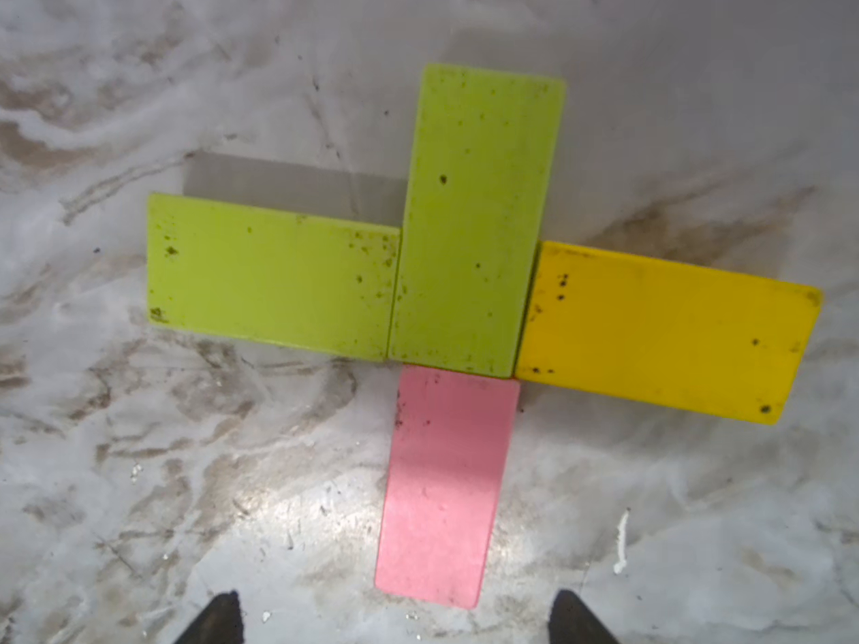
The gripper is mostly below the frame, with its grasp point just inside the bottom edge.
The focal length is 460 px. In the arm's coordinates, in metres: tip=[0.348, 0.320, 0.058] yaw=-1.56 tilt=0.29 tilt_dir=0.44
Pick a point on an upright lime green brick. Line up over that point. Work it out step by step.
Upright lime green brick: at (479, 222)
Where the gripper would land: (411, 544)
Error right in the image ≈ 0.015 m
Error up in the image ≈ 0.076 m
Image right, in the arm's axes = (cos(yaw), sin(yaw)) = (cos(-1.56), sin(-1.56)) = (0.011, -1.000)
Image up, in the arm's axes = (-sin(yaw), cos(yaw)) = (1.000, 0.011)
Move = error right · image right + error up · image up = 0.015 · (0.011, -1.000) + 0.076 · (1.000, 0.011) = (0.076, -0.014) m
Goal = tip + move = (0.348, 0.320) + (0.076, -0.014) = (0.424, 0.306) m
Length of the move = √(0.076² + (-0.014)²) = 0.077 m
Already lined up (within 0.02 m)? 0.077 ≥ 0.02, so no
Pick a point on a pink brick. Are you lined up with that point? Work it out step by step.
Pink brick: at (445, 485)
Where the gripper would land: (411, 544)
Error right in the image ≈ 0.008 m
Error up in the image ≈ 0.017 m
Image right, in the arm's axes = (cos(yaw), sin(yaw)) = (cos(-1.56), sin(-1.56)) = (0.011, -1.000)
Image up, in the arm's axes = (-sin(yaw), cos(yaw)) = (1.000, 0.011)
Move = error right · image right + error up · image up = 0.008 · (0.011, -1.000) + 0.017 · (1.000, 0.011) = (0.017, -0.008) m
Goal = tip + move = (0.348, 0.320) + (0.017, -0.008) = (0.365, 0.312) m
Length of the move = √(0.017² + (-0.008)²) = 0.019 m
Lined up (within 0.02 m)? 0.019 < 0.02, so yes
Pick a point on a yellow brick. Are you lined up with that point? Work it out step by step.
Yellow brick: at (666, 331)
Where the gripper would land: (411, 544)
Error right in the image ≈ 0.057 m
Error up in the image ≈ 0.054 m
Image right, in the arm's axes = (cos(yaw), sin(yaw)) = (cos(-1.56), sin(-1.56)) = (0.011, -1.000)
Image up, in the arm's axes = (-sin(yaw), cos(yaw)) = (1.000, 0.011)
Move = error right · image right + error up · image up = 0.057 · (0.011, -1.000) + 0.054 · (1.000, 0.011) = (0.055, -0.056) m
Goal = tip + move = (0.348, 0.320) + (0.055, -0.056) = (0.403, 0.264) m
Length of the move = √(0.055² + (-0.056)²) = 0.078 m
Lined up (within 0.02 m)? 0.078 ≥ 0.02, so no
